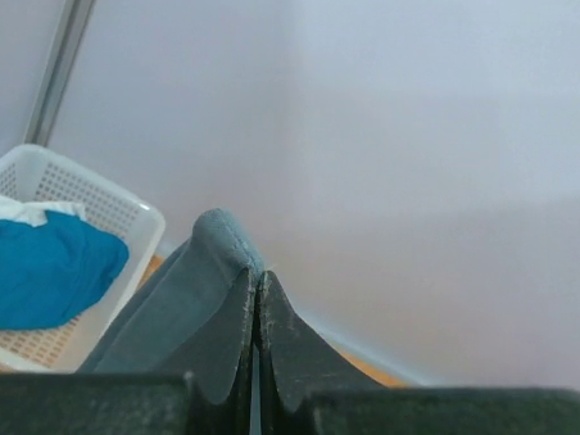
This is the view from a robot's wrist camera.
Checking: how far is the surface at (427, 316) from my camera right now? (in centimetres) 96.5 cm.
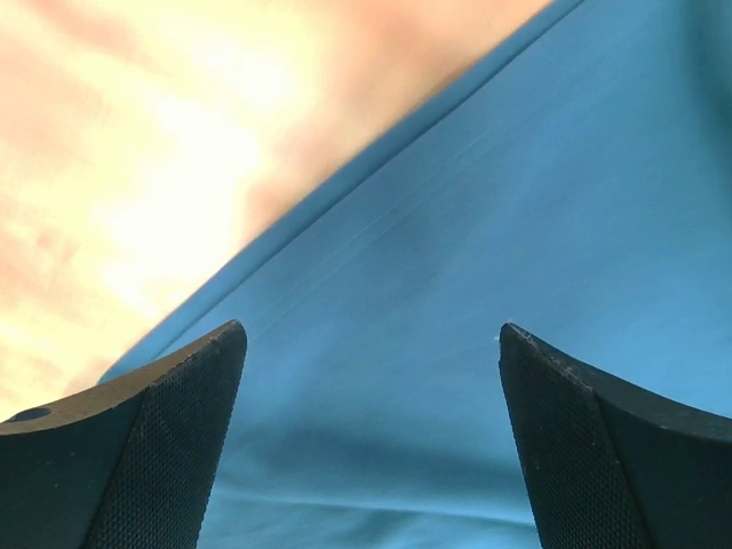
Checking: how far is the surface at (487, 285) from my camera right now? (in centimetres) 20.5 cm.
